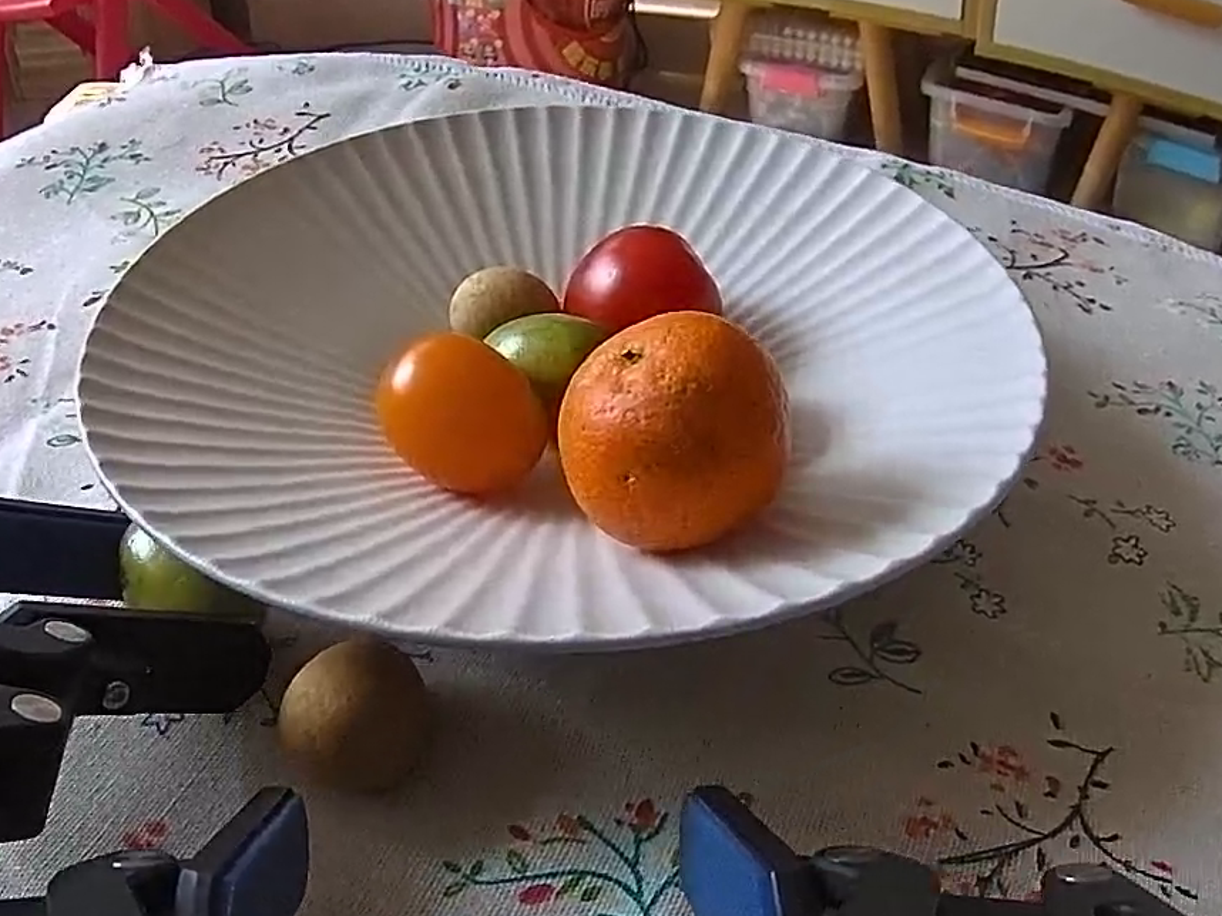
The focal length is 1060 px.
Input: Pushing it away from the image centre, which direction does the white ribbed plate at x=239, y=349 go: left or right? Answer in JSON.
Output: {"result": "left"}
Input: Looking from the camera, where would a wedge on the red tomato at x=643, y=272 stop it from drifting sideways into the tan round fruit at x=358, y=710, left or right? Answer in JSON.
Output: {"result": "left"}
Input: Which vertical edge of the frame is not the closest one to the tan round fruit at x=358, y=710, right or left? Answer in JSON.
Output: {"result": "right"}
